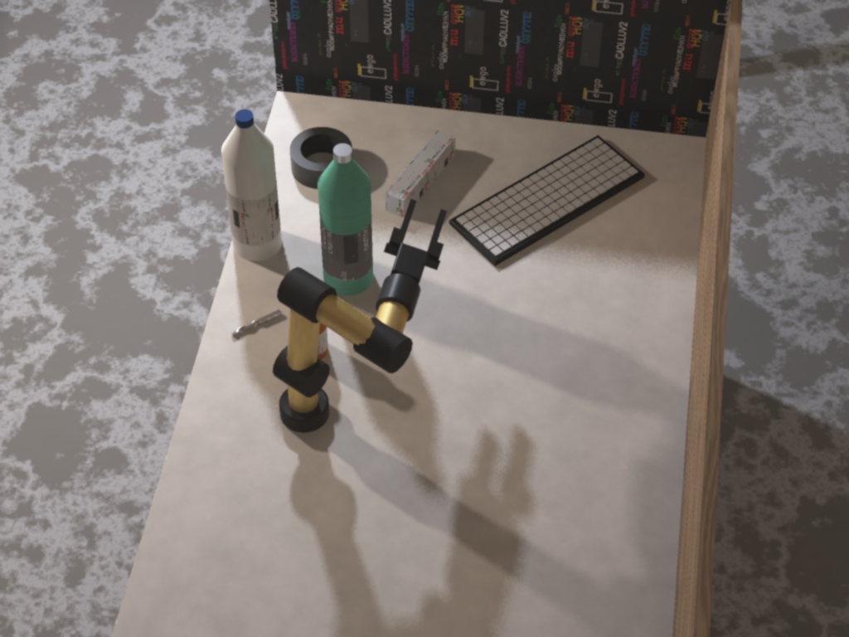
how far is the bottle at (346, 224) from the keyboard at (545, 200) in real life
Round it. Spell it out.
Forty-four centimetres
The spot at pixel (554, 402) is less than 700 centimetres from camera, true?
Yes
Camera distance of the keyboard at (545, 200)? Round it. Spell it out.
Three hundred eleven centimetres
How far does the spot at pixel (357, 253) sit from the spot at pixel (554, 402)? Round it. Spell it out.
Forty-two centimetres
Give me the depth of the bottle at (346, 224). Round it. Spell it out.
Two hundred eighty-four centimetres
